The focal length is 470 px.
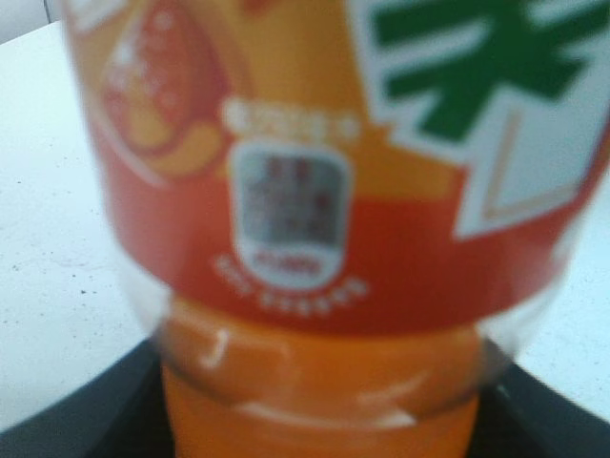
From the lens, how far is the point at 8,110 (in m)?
0.334

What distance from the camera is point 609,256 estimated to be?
0.760 feet

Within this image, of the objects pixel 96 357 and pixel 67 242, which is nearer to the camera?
pixel 96 357

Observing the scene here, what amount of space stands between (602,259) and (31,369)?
253 millimetres

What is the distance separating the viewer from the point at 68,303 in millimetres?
194

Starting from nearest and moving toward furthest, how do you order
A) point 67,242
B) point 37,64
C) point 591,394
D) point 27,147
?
point 591,394 < point 67,242 < point 27,147 < point 37,64

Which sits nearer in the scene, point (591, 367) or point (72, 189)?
point (591, 367)

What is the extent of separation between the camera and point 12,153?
289 millimetres

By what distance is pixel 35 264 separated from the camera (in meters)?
0.212

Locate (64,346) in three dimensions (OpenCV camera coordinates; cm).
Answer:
(-9.0, 5.0, 17.7)

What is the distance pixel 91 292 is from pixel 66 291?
0.036 ft

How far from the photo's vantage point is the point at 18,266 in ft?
0.694

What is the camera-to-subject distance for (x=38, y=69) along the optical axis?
394mm

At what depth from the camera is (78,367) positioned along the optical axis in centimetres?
17.0

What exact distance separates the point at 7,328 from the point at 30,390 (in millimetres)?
35

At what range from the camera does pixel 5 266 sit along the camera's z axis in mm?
211

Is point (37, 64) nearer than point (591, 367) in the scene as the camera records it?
No

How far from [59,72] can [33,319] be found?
275 mm

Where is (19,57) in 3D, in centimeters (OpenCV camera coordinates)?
(-24.5, -13.4, 40.6)

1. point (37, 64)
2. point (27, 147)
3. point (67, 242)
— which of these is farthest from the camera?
point (37, 64)

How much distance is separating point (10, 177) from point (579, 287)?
0.986ft

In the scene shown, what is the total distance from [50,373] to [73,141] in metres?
0.179

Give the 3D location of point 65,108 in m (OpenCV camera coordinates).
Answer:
(-0.172, -0.075, 0.340)
